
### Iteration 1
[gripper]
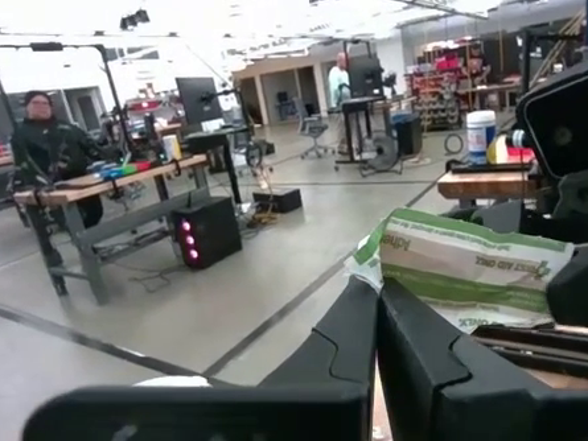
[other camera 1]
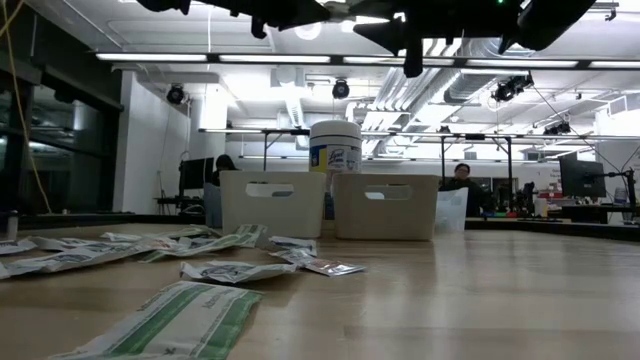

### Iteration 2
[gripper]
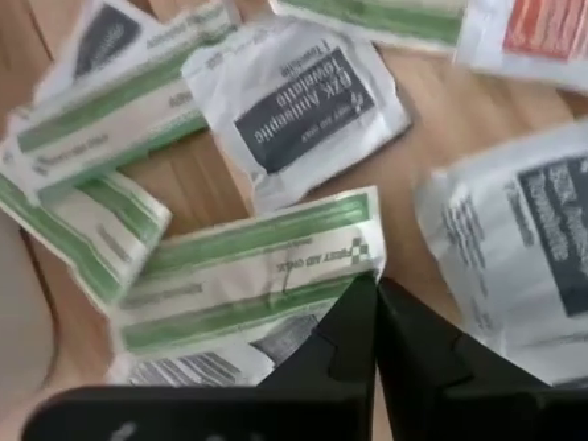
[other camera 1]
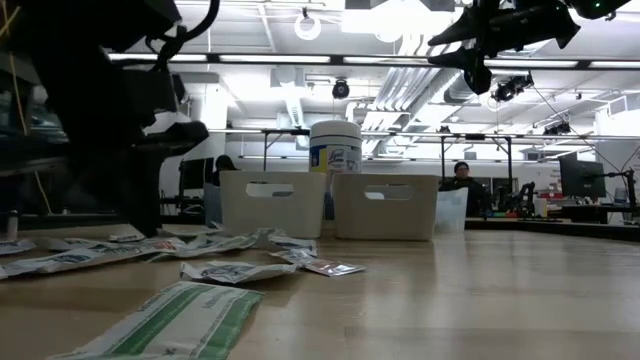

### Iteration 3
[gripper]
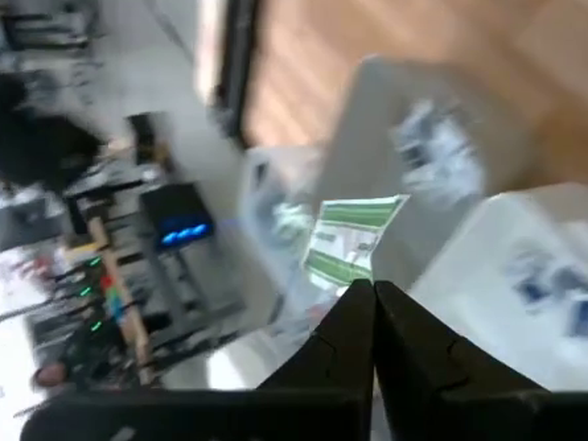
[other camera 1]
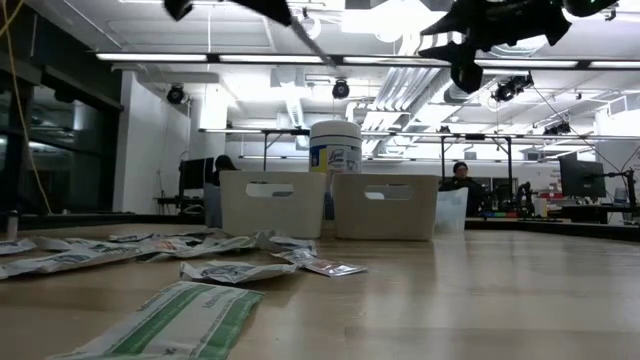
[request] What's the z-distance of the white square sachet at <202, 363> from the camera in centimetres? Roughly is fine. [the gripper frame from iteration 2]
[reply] Approx. 13 centimetres
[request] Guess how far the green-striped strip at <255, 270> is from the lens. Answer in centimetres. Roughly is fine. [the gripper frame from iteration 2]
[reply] Approx. 13 centimetres
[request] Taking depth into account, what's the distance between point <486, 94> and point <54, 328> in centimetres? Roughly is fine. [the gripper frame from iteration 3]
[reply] Approx. 431 centimetres
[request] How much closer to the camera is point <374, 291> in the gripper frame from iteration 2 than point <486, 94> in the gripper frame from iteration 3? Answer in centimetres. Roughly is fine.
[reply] 22 centimetres
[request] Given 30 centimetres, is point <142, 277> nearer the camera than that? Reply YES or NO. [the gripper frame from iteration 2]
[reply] YES
